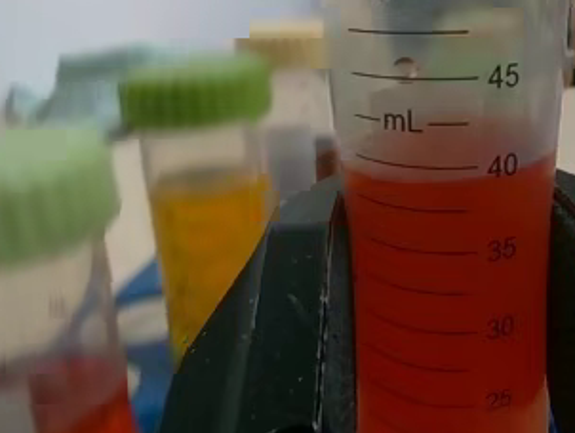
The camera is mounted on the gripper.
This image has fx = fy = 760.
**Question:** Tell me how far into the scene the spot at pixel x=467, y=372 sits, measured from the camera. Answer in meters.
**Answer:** About 0.084 m from the camera.

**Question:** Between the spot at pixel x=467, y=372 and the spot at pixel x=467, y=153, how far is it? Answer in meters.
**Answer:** About 0.026 m.

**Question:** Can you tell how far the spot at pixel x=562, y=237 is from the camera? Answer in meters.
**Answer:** 0.079 m or so.

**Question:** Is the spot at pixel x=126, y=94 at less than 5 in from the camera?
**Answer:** No.

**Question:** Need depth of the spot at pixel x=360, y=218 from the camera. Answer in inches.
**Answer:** The spot at pixel x=360, y=218 sits about 3.3 in away.

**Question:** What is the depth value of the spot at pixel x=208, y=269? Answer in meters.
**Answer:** 0.174 m, roughly.

